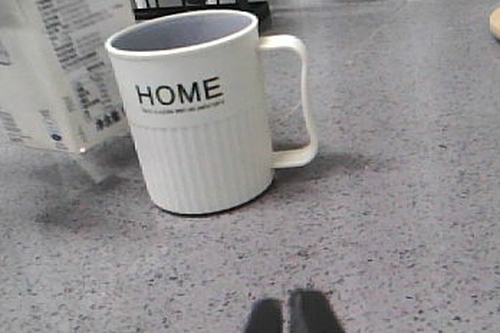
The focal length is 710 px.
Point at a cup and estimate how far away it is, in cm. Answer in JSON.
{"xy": [190, 73], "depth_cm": 35.0}
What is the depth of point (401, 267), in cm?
32.4
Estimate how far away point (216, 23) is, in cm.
40.2
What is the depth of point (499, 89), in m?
0.503
